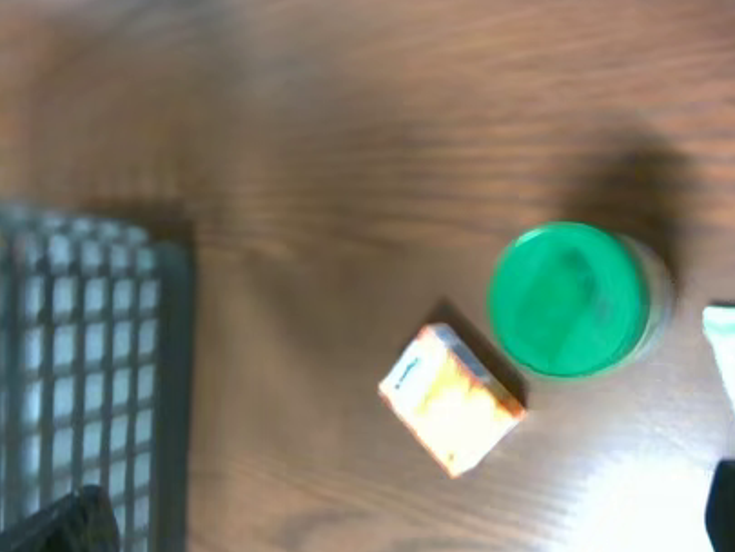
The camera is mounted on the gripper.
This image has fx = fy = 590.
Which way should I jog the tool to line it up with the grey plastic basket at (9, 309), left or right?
left
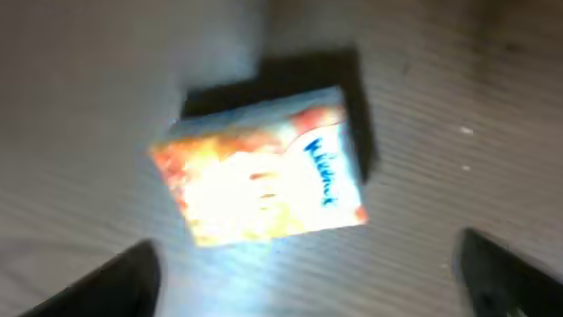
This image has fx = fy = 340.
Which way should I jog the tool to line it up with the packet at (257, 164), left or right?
left
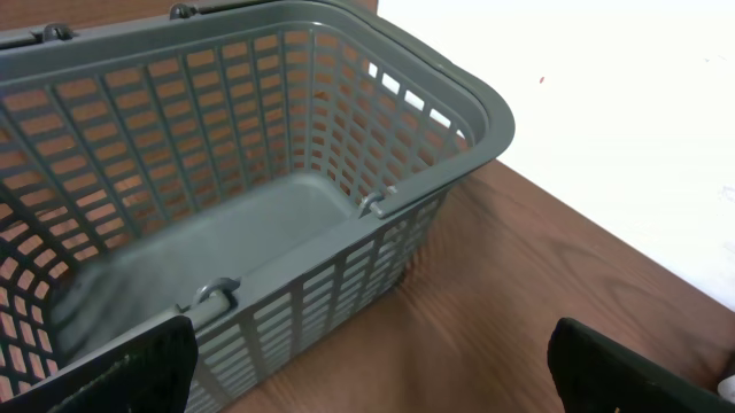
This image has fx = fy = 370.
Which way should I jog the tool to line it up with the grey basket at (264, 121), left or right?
left
